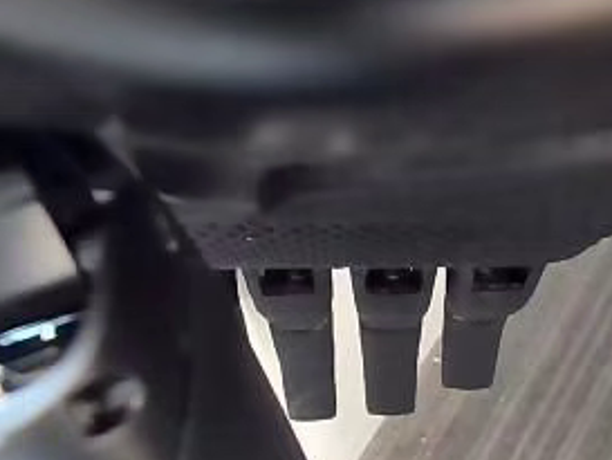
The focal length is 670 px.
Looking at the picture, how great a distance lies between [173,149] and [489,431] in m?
0.56

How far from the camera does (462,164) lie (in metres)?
0.07

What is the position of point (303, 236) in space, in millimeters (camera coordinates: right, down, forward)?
(0, 1, 85)

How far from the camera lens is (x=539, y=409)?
0.57 m

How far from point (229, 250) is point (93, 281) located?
0.120ft

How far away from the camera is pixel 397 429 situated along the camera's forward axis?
566 millimetres

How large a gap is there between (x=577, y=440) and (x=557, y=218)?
559mm

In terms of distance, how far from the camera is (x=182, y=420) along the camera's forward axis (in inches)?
2.41

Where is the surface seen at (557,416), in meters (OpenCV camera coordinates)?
(0.225, 0.166, 0.572)

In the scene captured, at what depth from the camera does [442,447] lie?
1.833 ft

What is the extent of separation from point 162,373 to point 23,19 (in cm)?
2.9

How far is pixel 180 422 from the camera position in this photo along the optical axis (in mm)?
61

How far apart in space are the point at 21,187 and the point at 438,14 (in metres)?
0.03

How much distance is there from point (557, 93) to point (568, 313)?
0.61 meters

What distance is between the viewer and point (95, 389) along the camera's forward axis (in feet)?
0.18

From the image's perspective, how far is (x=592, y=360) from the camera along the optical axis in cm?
59.6

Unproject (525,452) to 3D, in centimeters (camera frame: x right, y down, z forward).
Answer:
(19.3, 19.4, 55.7)

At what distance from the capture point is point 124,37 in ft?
0.16
